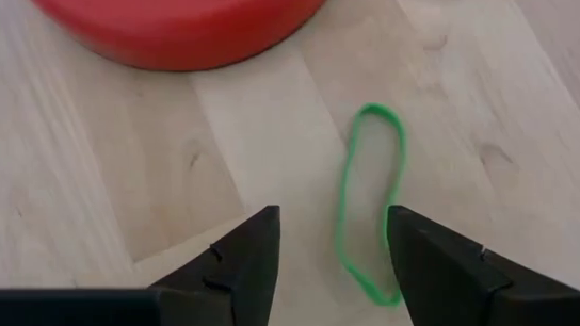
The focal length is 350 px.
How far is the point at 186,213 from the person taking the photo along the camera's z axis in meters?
0.138

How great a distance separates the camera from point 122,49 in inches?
5.16

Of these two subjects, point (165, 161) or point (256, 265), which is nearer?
point (256, 265)

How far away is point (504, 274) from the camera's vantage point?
6.2 cm

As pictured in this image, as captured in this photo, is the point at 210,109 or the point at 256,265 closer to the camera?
the point at 256,265

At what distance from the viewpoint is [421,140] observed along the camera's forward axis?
14.0 cm

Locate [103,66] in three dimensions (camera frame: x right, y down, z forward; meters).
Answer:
(-0.079, -0.041, 0.149)

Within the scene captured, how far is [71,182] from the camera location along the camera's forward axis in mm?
142

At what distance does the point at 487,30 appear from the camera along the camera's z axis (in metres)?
0.146

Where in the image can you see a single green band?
(370, 202)

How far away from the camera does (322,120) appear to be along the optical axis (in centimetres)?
14.2

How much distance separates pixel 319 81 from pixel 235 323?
0.107 metres

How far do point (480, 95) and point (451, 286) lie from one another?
10.2 centimetres

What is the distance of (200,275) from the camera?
0.063 m

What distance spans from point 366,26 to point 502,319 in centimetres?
12.6

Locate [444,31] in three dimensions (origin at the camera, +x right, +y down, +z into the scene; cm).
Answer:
(6.7, -5.7, 14.7)

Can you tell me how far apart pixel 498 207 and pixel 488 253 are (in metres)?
0.075
